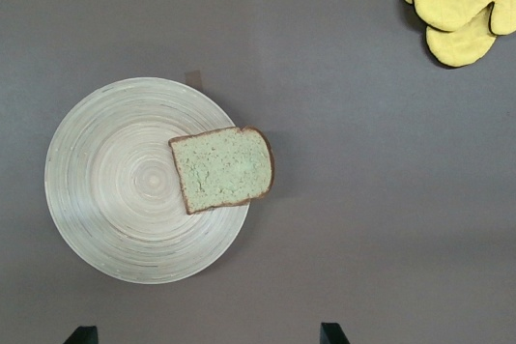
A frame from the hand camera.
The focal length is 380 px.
To line up with the gripper, the plate @ column 112, row 186 must be moved to the right in this image.
The plate @ column 112, row 186 sits, compared with the bread, to the left in the photo.
